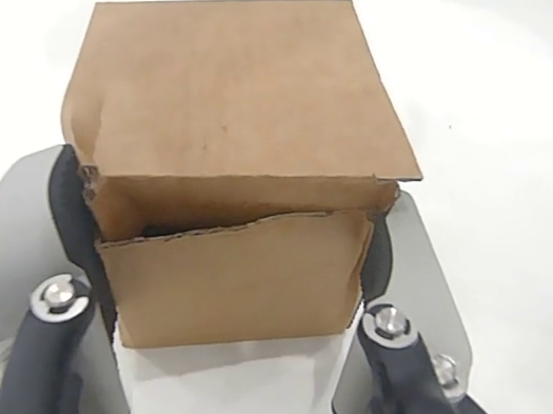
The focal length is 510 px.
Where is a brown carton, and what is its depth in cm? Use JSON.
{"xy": [239, 141], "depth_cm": 11.4}
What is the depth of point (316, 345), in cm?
18.2
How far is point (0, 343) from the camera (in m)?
0.086
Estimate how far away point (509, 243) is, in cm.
20.9
